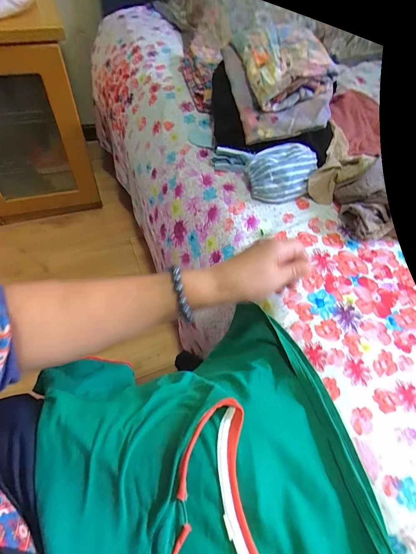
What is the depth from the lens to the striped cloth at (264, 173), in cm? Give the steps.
Edge pixels: (213, 166), (317, 161)
Actual size across the line of sight: about 18.4 cm
Size in pixels = sqrt((317 - 213)^2 + (166 - 161)^2) = 104 px
Focal length: about 310 px
Distance = focal length * actual size / size in pixels = 310 * 18.4 / 104 = 54.8 cm
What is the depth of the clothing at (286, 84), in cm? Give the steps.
Edge pixels: (263, 25), (294, 137)
Actual size across the line of sight: about 20.8 cm
Size in pixels = sqrt((294 - 263)^2 + (137 - 25)^2) = 116 px
Distance = focal length * actual size / size in pixels = 310 * 20.8 / 116 = 55.6 cm
